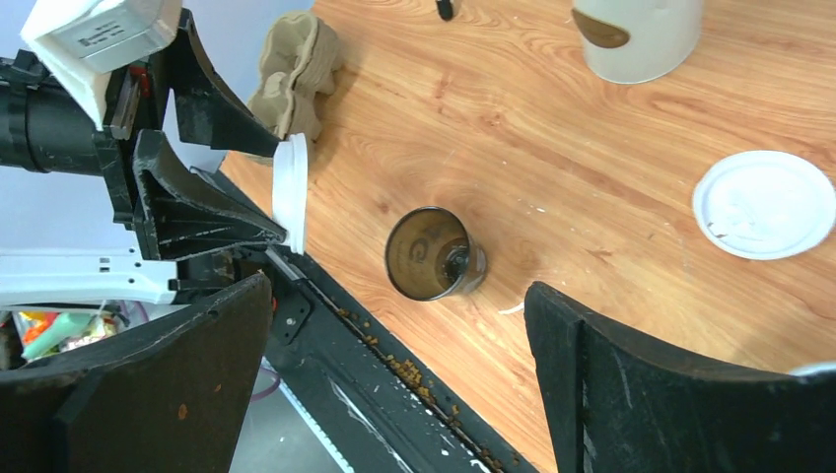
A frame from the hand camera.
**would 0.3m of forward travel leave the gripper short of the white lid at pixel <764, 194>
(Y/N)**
N

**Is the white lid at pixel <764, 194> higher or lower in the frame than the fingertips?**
Higher

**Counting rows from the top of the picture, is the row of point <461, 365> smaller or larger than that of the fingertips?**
Larger

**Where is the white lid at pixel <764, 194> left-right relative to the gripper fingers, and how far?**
Right 298mm

